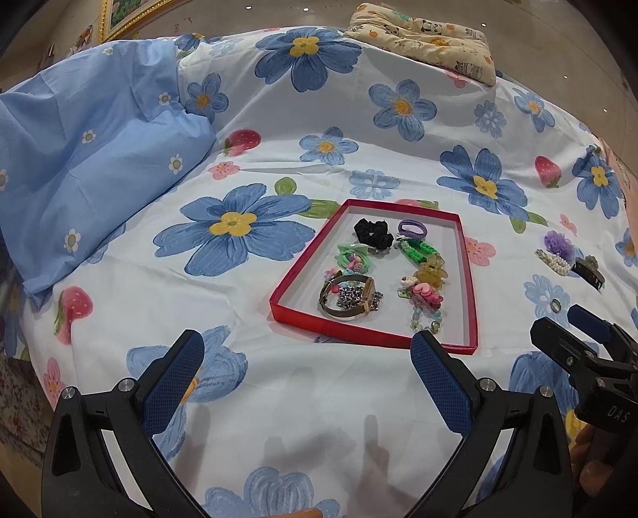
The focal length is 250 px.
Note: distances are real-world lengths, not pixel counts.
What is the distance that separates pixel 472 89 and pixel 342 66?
1.194 feet

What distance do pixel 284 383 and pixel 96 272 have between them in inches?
15.00

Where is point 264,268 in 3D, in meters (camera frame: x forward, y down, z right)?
(0.322, 0.008, -0.056)

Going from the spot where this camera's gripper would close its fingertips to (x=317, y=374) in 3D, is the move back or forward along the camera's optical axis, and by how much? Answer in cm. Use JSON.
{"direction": "forward", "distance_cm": 3.6}

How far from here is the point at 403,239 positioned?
13.87 inches

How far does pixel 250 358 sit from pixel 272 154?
1.808 ft

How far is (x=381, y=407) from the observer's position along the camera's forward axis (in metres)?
0.15

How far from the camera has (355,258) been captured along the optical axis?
318 millimetres

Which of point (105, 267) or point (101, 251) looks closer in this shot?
point (105, 267)

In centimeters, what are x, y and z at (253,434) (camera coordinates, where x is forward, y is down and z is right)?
(13.0, 11.3, -3.6)

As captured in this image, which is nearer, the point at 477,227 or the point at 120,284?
the point at 120,284

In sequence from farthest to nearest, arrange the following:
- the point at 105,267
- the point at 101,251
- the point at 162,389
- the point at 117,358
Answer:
the point at 101,251
the point at 105,267
the point at 117,358
the point at 162,389

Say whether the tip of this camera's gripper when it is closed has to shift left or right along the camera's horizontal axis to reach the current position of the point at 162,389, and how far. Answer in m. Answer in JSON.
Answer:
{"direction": "left", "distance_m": 0.050}

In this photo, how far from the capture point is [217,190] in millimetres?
510

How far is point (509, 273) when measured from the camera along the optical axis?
0.28 m

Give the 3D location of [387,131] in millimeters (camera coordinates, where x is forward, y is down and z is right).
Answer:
(536, -331, 203)

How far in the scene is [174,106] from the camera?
0.59 meters

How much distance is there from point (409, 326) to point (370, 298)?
5.3 cm

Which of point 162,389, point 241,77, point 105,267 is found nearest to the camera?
point 162,389

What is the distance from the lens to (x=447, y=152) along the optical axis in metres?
0.52

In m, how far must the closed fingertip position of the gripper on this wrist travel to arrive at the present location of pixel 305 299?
0.15

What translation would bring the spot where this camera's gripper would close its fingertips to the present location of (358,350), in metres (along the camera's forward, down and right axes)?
(0.050, 0.034, 0.040)

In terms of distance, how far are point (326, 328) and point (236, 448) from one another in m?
0.14

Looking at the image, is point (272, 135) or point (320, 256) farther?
point (272, 135)

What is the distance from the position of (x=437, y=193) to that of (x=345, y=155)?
0.24m

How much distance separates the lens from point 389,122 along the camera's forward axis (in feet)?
1.71

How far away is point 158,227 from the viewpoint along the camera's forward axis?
409 millimetres
